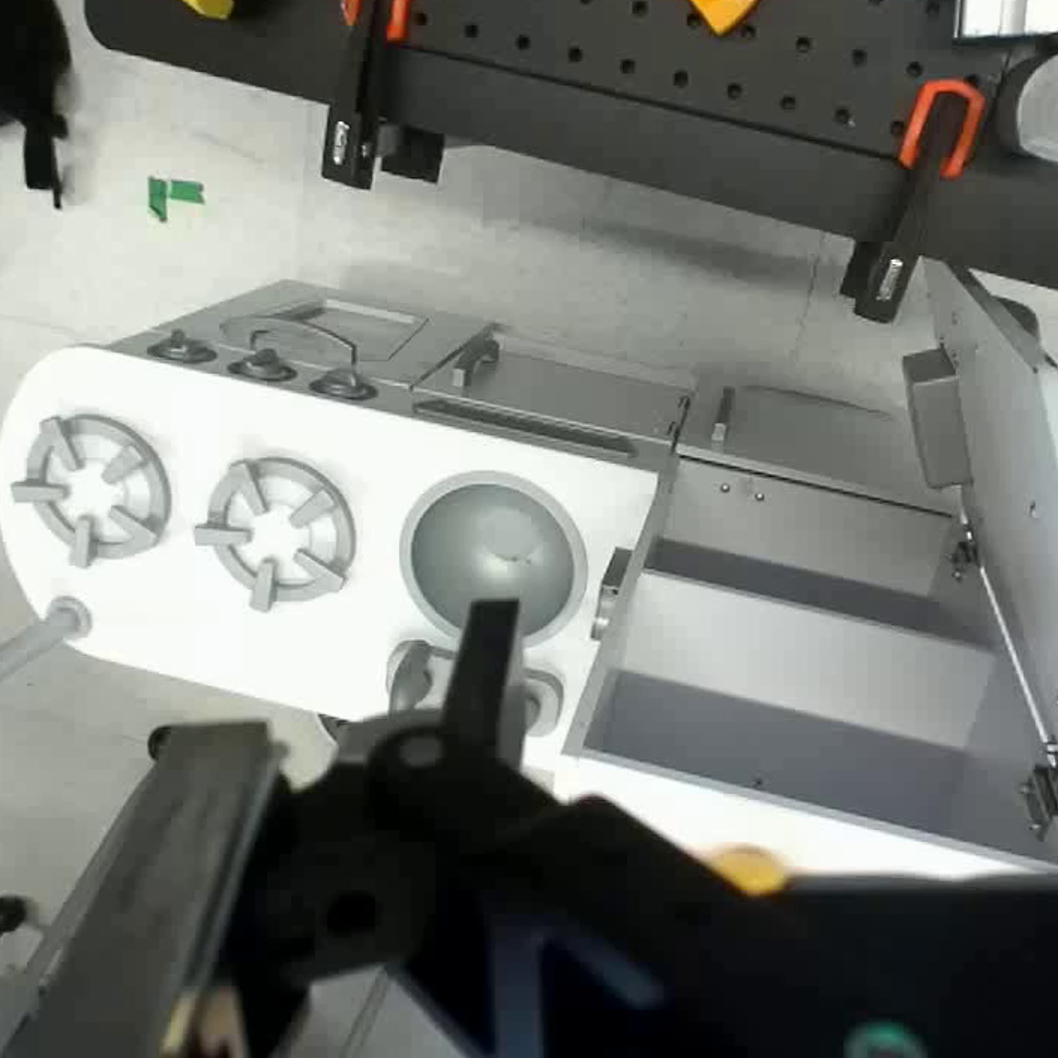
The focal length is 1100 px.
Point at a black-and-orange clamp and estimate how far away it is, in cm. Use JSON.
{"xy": [937, 147], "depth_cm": 49.0}
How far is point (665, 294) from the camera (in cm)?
130.5
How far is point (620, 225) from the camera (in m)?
1.279
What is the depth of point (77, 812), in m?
1.759
